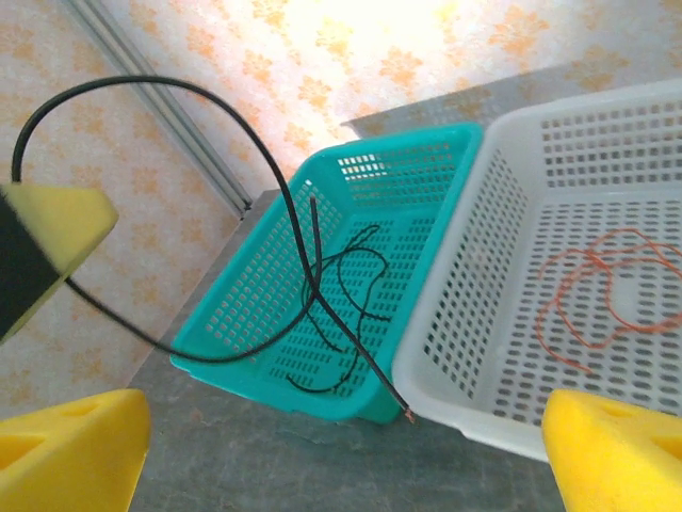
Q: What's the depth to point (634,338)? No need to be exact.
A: roughly 33 cm
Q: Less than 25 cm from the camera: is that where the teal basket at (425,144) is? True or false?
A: false
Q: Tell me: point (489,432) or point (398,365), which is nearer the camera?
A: point (489,432)
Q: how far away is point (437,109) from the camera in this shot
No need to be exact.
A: roughly 56 cm
